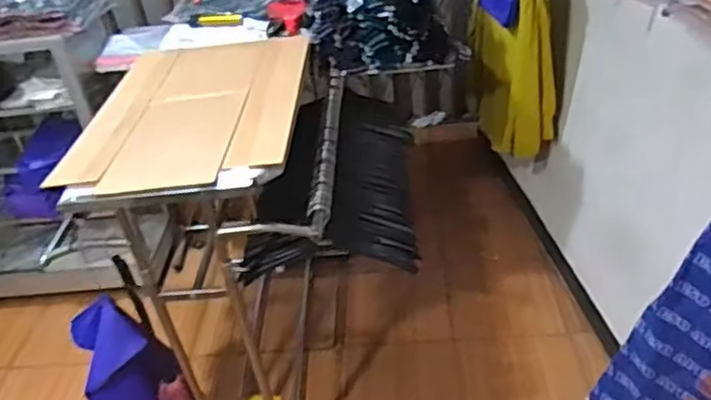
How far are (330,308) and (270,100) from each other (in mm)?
1021

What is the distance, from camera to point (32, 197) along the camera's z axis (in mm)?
2291

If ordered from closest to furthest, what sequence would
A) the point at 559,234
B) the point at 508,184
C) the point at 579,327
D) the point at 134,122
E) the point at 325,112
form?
the point at 134,122, the point at 325,112, the point at 579,327, the point at 559,234, the point at 508,184

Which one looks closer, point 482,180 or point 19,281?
point 19,281

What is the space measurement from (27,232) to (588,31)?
225.8 cm

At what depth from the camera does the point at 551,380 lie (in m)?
1.888

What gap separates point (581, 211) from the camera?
7.118ft

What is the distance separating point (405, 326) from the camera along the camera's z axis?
7.123 ft

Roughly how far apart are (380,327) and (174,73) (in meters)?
1.069

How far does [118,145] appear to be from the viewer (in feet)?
4.693

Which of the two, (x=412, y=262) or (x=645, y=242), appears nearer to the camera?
(x=412, y=262)

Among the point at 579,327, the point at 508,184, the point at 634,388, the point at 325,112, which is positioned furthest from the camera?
the point at 508,184

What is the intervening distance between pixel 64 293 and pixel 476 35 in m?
1.858

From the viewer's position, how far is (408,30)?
1.908 meters

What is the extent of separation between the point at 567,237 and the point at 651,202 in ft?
1.221

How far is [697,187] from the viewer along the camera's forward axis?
1.763 metres

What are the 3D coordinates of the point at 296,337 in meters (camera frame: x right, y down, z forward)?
(-0.206, 0.485, 2.222)

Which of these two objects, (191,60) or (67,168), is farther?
(191,60)

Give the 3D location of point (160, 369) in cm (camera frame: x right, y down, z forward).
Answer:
(-48.1, 41.9, 155.8)

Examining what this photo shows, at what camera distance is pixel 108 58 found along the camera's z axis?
219.4 cm

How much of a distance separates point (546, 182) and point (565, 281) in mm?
489

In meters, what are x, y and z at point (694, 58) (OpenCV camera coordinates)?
(0.918, -0.380, 1.721)

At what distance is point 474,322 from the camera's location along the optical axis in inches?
84.45
